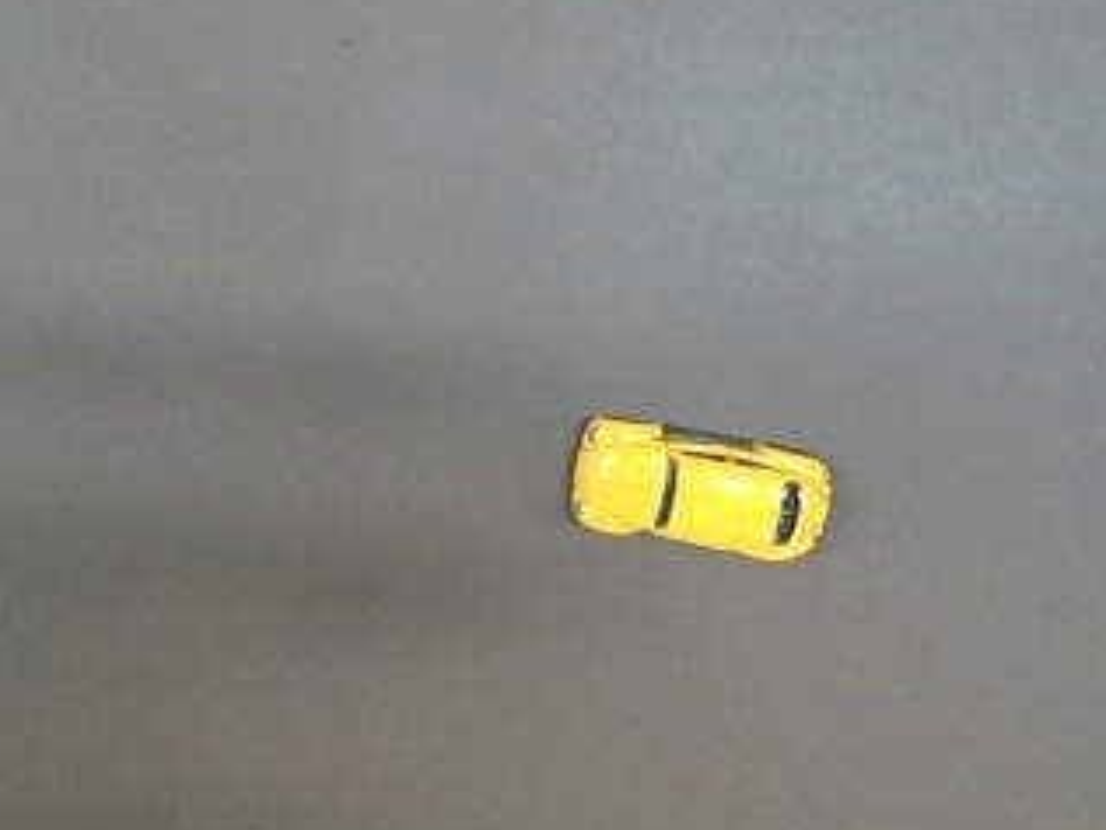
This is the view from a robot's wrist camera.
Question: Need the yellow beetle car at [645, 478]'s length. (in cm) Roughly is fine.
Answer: Looks like 11 cm.

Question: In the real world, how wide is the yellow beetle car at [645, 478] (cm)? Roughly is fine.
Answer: roughly 4 cm

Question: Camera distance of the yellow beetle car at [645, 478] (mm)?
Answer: 556 mm or so.

